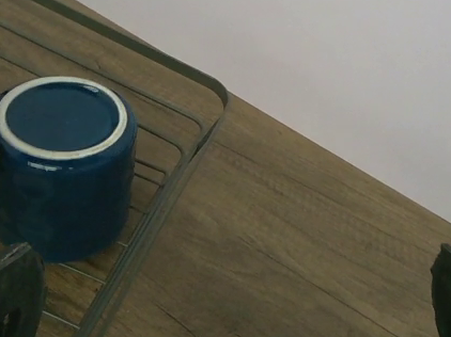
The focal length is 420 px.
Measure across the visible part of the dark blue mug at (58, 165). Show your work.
Physical size ≈ 11.3 cm
Opposite edges: (58, 77), (58, 261)
Size in the image = 261 - 77 = 184 px
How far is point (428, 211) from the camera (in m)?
0.46
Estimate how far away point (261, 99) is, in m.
0.48
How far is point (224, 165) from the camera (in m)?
0.41
